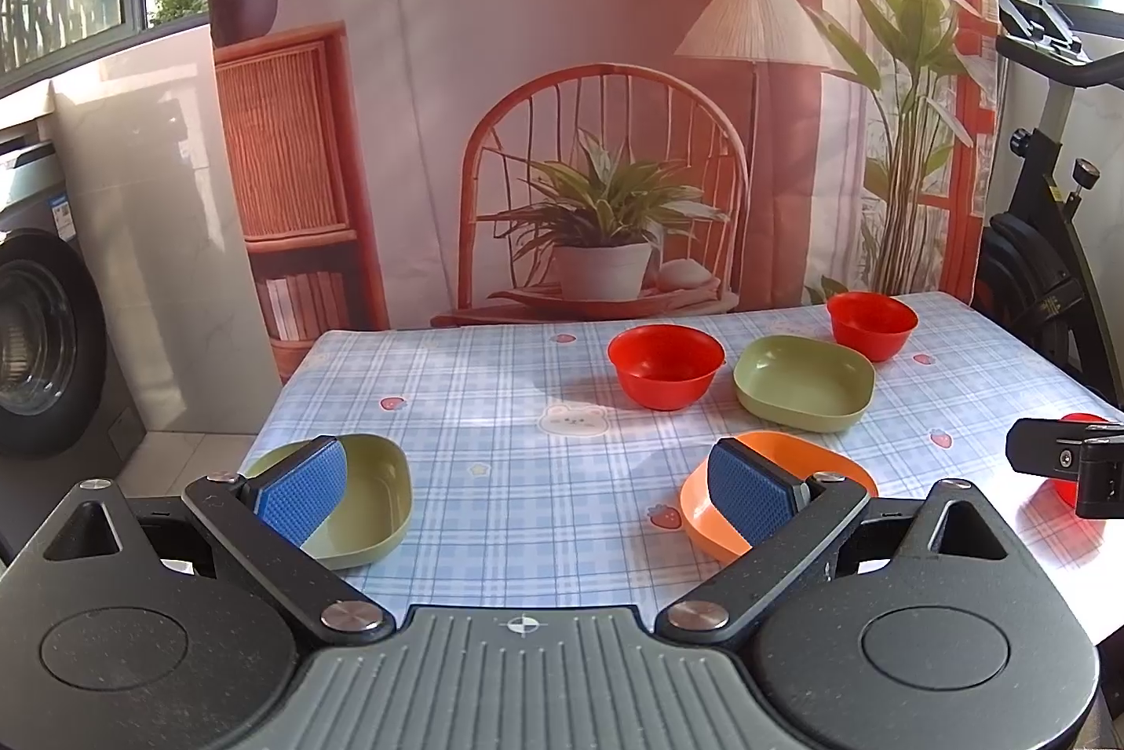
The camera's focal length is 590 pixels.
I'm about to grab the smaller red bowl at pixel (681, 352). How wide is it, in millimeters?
110
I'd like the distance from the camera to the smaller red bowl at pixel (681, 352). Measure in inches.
24.2
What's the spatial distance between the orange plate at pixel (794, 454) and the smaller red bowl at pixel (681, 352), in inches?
7.5
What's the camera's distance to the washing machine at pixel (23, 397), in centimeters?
91.2
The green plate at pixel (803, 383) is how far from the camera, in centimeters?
58.2
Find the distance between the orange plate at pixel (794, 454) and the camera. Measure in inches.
17.9
